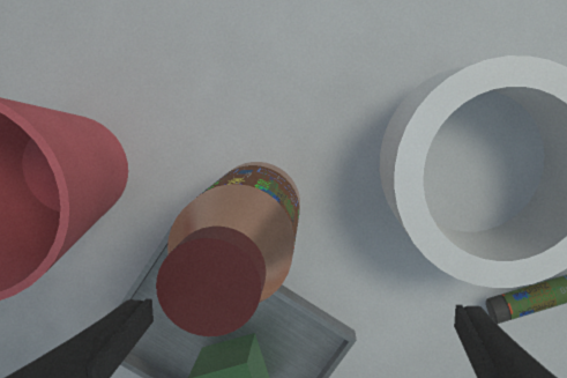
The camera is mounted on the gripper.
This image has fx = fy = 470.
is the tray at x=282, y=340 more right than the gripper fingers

no

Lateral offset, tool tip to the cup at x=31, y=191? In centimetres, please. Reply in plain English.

Compared with the fingertips, the cup at x=31, y=191 sits off to the side by 14.4 centimetres left.

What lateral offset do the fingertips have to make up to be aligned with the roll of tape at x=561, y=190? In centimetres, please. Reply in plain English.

Measured sideways from the fingers, the position of the roll of tape at x=561, y=190 is 11.9 centimetres right.

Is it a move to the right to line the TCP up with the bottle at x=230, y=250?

no

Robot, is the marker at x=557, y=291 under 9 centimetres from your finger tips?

no

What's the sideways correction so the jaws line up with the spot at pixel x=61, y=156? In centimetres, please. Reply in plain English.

I need to move sideways to line up with the spot at pixel x=61, y=156, and the move is 8.6 centimetres left.

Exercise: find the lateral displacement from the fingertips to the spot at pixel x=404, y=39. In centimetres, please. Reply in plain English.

The sideways correction needed to align the end effector with the spot at pixel x=404, y=39 is 4.3 centimetres right.

